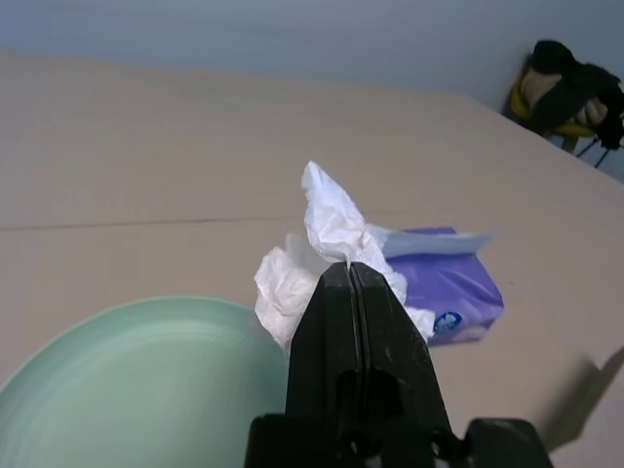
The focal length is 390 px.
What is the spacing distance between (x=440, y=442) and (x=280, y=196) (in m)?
0.440

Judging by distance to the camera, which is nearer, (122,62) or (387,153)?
(387,153)

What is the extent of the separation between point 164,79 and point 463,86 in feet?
4.167

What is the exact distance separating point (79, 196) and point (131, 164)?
3.55 inches

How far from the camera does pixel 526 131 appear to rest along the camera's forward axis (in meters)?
0.943

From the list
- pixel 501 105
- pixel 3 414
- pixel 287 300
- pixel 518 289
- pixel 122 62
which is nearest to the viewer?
pixel 287 300

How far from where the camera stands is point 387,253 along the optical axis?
0.299m

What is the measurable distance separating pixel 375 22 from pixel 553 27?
0.811 m

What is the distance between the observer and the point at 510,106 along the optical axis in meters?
1.744

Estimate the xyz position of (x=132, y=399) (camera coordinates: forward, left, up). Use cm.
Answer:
(24.2, 11.5, -10.4)

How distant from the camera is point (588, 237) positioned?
548 mm

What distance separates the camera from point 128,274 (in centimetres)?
33.8

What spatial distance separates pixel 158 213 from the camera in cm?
41.7

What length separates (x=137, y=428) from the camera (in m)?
0.230

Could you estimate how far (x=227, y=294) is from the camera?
0.339 m

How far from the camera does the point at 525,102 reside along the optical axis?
1588mm

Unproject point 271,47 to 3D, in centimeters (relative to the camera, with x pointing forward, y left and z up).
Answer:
(122.7, 13.3, 60.8)

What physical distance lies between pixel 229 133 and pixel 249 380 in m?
0.452

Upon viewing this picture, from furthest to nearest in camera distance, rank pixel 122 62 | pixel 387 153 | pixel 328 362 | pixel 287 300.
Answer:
pixel 122 62, pixel 387 153, pixel 287 300, pixel 328 362

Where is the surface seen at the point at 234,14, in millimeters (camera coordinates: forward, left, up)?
(1130, 233, 660)

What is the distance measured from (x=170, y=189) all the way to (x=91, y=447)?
0.993 ft

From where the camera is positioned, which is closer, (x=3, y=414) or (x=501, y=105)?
(x=3, y=414)

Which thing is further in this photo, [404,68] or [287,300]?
[404,68]
